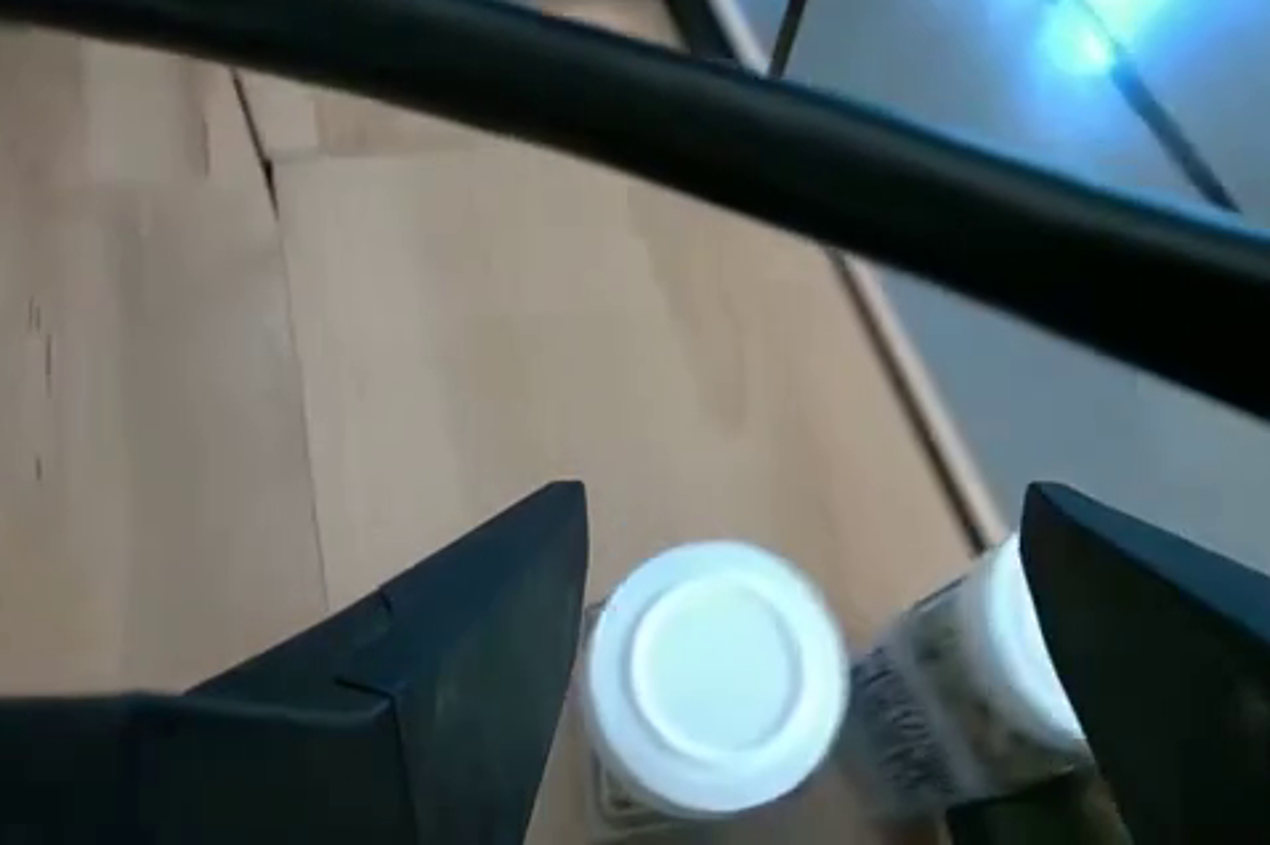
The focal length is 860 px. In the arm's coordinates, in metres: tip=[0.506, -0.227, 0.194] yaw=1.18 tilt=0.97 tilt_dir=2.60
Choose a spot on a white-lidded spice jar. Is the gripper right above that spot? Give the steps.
White-lidded spice jar: at (963, 729)
Going straight down, the gripper lands at: (725, 633)
Offset right in the picture ≈ 0.056 m
Offset up in the picture ≈ -0.007 m
Picture right, in the arm's axes = (cos(yaw), sin(yaw)) = (cos(1.18), sin(1.18)) = (0.381, 0.925)
Picture up, in the arm's axes = (-sin(yaw), cos(yaw)) = (-0.925, 0.381)
Move = offset right · picture right + offset up · picture up = 0.056 · (0.381, 0.925) + (-0.007) · (-0.925, 0.381) = (0.028, 0.049) m
New position = tip + move = (0.506, -0.227) + (0.028, 0.049) = (0.534, -0.178) m
Length of the move = √(0.028² + 0.049²) = 0.056 m
Lined up (within 0.02 m)? 0.056 ≥ 0.02, so no
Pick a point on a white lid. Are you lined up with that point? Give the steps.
White lid: at (1026, 689)
Going straight down, the gripper lands at: (725, 633)
Offset right in the picture ≈ 0.056 m
Offset up in the picture ≈ -0.006 m
Picture right, in the arm's axes = (cos(yaw), sin(yaw)) = (cos(1.18), sin(1.18)) = (0.381, 0.925)
Picture up, in the arm's axes = (-sin(yaw), cos(yaw)) = (-0.925, 0.381)
Move = offset right · picture right + offset up · picture up = 0.056 · (0.381, 0.925) + (-0.006) · (-0.925, 0.381) = (0.027, 0.050) m
New position = tip + move = (0.506, -0.227) + (0.027, 0.050) = (0.533, -0.177) m
Length of the move = √(0.027² + 0.050²) = 0.057 m
Lined up (within 0.02 m)? 0.057 ≥ 0.02, so no
